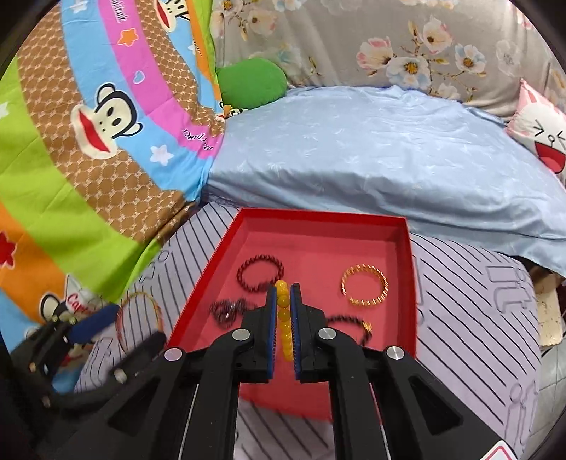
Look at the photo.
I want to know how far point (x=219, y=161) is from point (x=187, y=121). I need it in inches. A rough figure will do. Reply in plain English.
Taking depth into account, point (x=219, y=161) and point (x=187, y=121) are 8 in apart.

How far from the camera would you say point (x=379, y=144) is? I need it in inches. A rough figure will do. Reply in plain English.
The distance between the lens and point (x=379, y=144) is 17 in.

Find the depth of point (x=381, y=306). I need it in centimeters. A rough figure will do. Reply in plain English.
Point (x=381, y=306) has a depth from the camera of 23 cm.

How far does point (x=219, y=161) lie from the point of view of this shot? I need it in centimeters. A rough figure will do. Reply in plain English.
From the lens, point (x=219, y=161) is about 49 cm away.

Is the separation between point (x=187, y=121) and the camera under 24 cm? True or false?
False.

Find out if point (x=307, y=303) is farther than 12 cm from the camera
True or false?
True.

